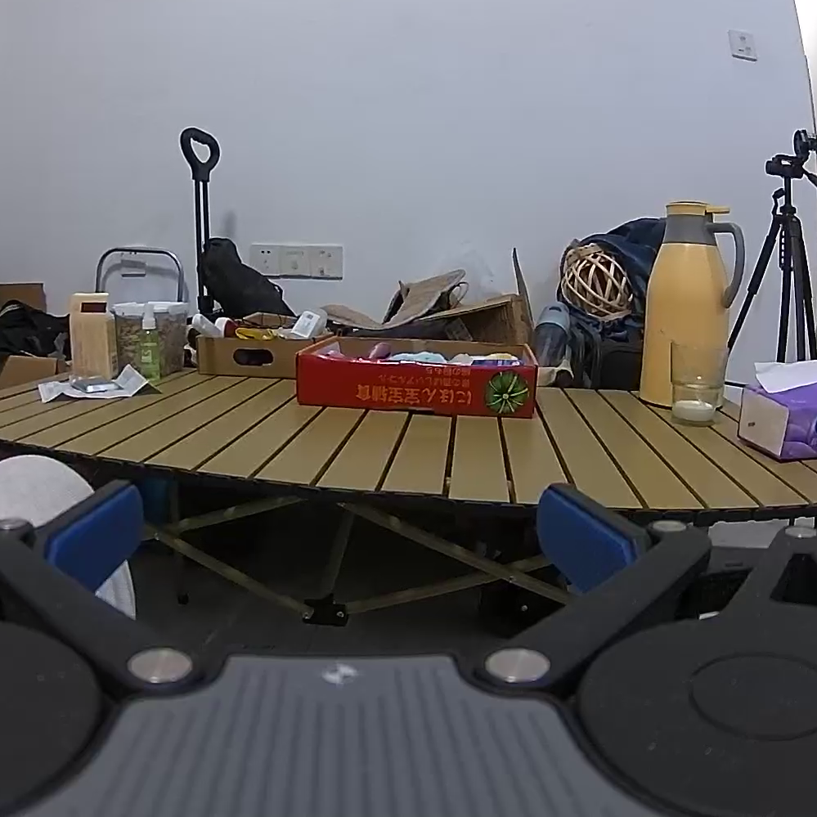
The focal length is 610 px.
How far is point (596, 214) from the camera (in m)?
1.452
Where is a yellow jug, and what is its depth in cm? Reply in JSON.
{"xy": [688, 298], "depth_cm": 77.7}
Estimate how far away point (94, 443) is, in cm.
62.3
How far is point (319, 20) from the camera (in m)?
1.528
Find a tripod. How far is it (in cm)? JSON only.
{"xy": [787, 231], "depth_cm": 108.6}
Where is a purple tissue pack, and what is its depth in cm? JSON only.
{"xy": [810, 419], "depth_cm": 52.5}
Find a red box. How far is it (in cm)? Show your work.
Pixel: (324, 379)
Edges: (296, 371), (536, 381)
Size in pixels = sqrt((536 - 296)^2 + (381 - 371)^2) = 240 px
Physical size ≈ 31.9 cm
Distance from the camera = focal length * physical size / size in pixels = 610 * 31.9 / 240 = 81.1 cm
